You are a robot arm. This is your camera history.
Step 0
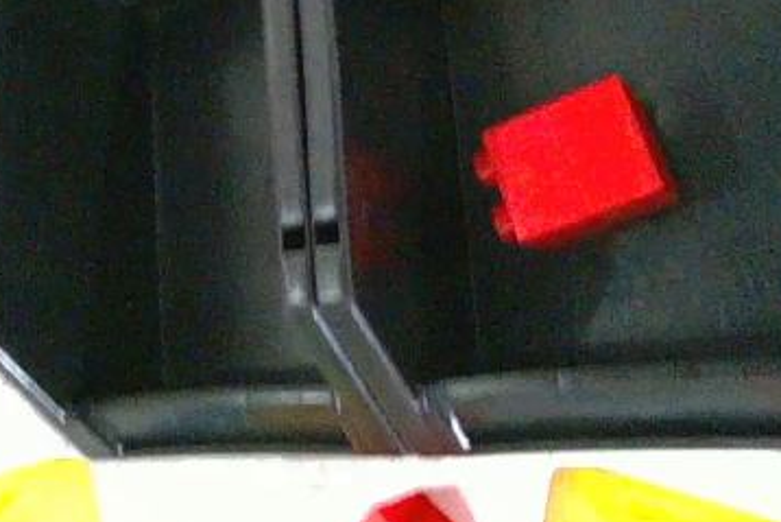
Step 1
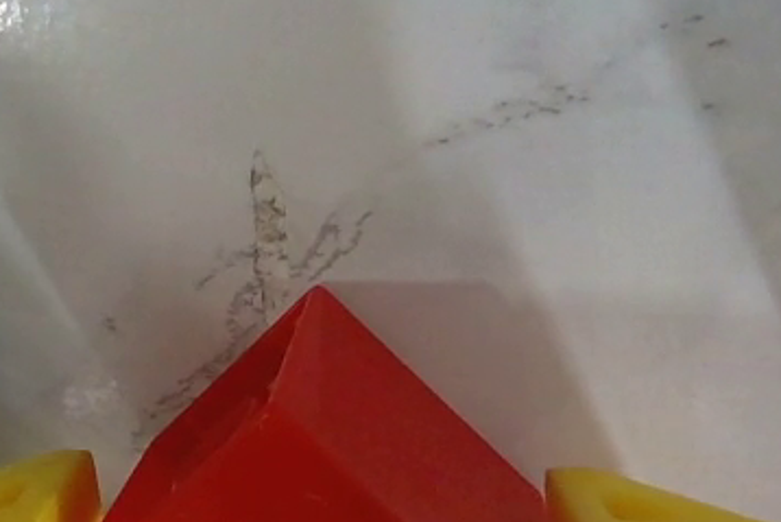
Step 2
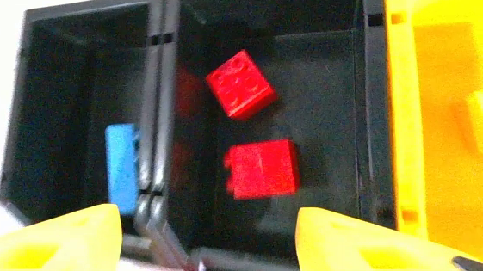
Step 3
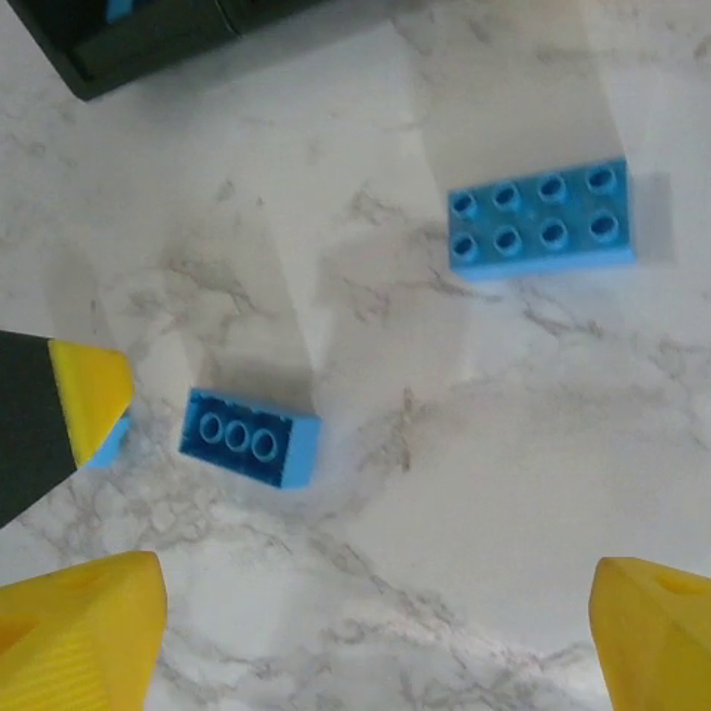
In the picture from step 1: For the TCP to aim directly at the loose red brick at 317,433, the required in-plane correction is 0.0 inches to the left and 0.9 inches up.
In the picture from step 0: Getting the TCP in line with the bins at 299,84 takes 0.2 inches to the left and 0.2 inches up.
